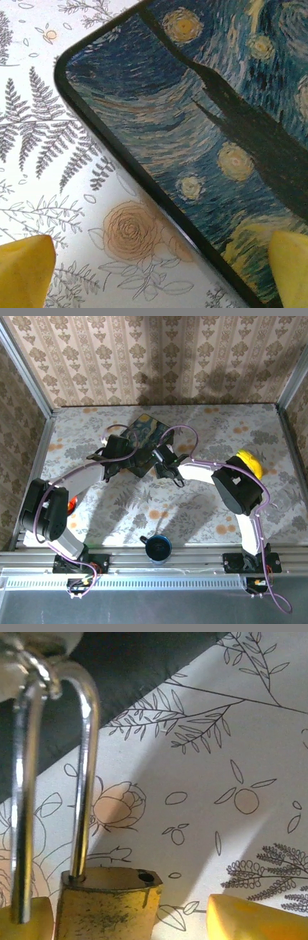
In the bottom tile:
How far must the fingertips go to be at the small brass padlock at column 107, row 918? 0.4 inches
